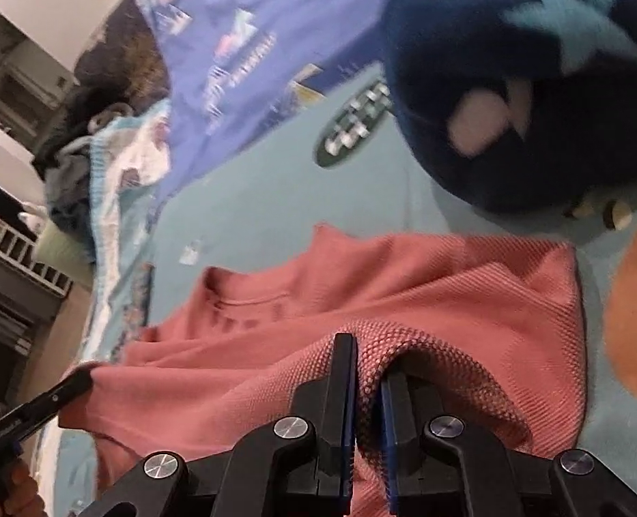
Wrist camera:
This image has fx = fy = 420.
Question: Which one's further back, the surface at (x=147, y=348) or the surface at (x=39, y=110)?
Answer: the surface at (x=39, y=110)

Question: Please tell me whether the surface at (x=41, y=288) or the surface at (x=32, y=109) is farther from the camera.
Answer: the surface at (x=41, y=288)

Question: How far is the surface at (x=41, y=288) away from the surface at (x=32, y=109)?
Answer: around 69.2 inches

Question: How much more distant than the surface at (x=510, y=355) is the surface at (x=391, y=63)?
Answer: around 0.9 inches

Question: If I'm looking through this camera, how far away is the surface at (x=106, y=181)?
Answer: around 44.5 inches

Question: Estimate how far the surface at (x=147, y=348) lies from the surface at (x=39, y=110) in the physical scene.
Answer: around 155.6 inches

